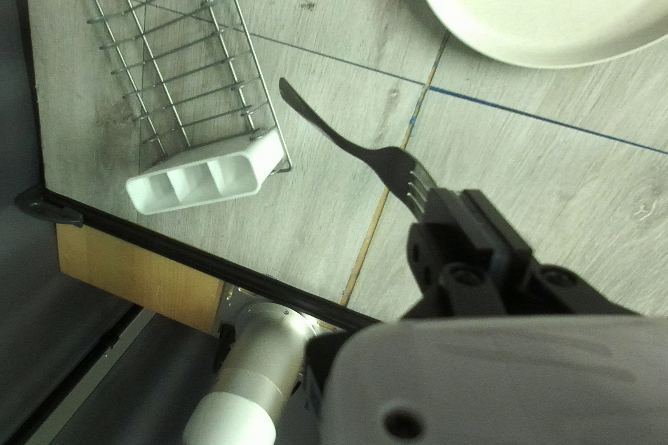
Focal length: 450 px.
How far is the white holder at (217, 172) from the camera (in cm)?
48.7
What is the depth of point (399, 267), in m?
0.54
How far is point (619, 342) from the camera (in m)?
0.08
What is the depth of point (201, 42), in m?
0.48
